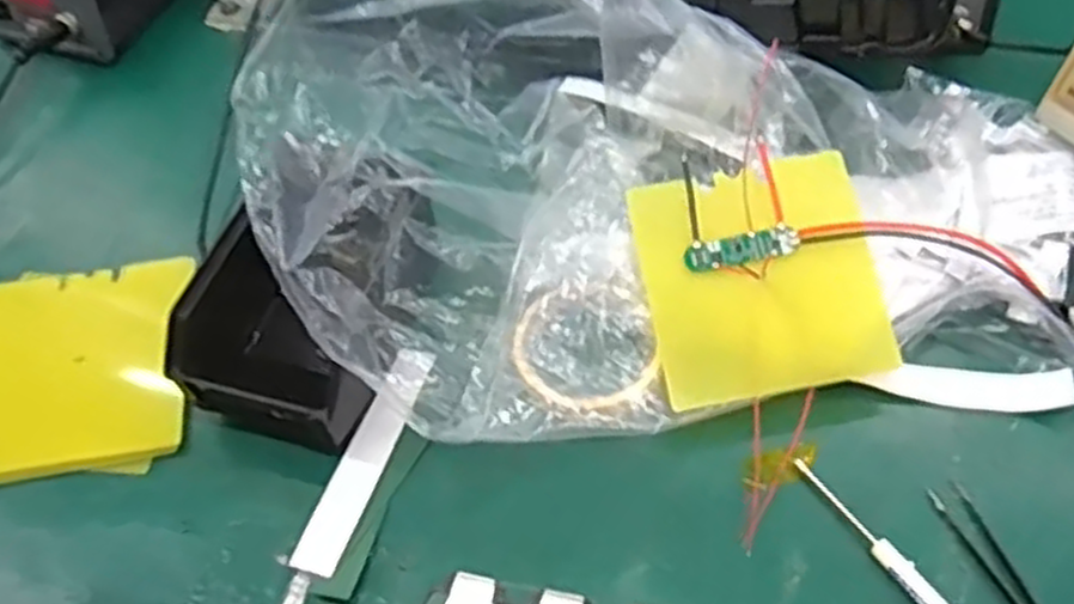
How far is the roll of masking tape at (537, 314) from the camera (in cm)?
52.7
